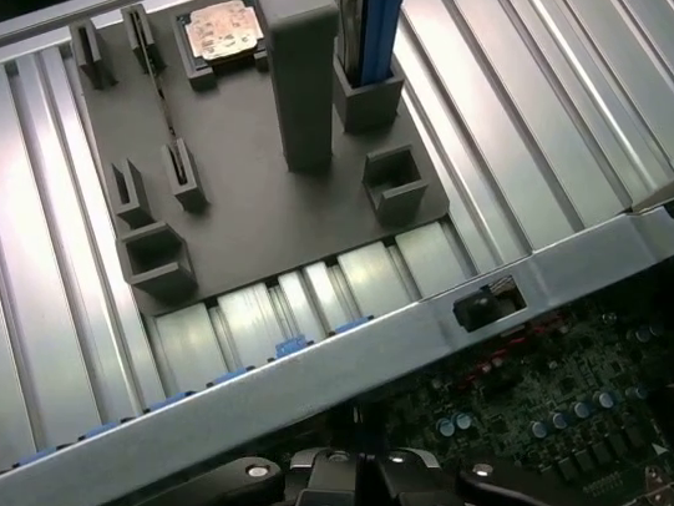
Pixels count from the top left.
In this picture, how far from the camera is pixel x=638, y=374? Approx. 0.277 metres
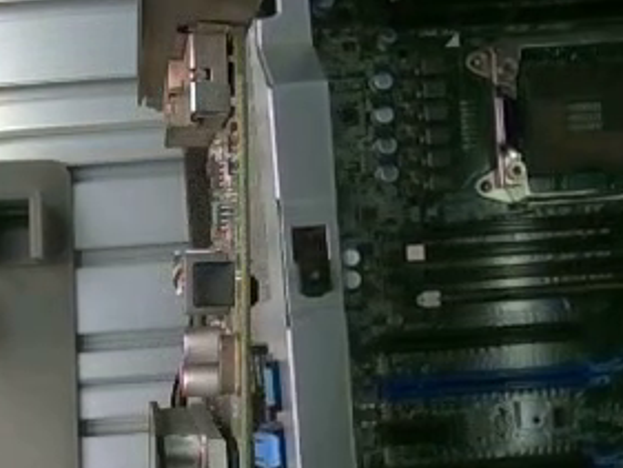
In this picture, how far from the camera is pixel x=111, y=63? Approx. 0.414 metres
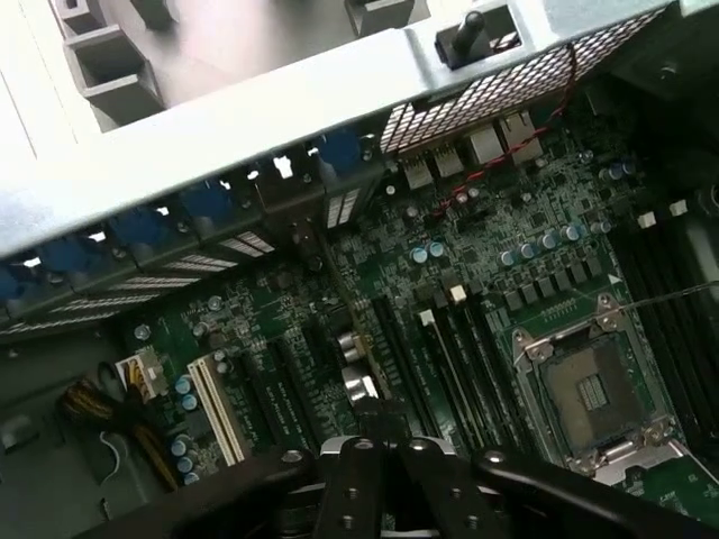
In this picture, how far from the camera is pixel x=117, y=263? Approx. 0.134 metres
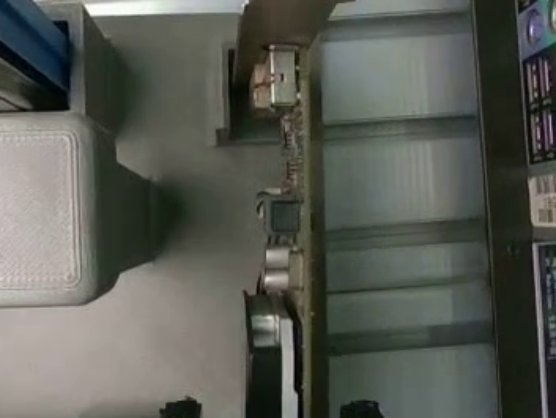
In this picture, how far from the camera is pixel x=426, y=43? Approx. 0.242 metres
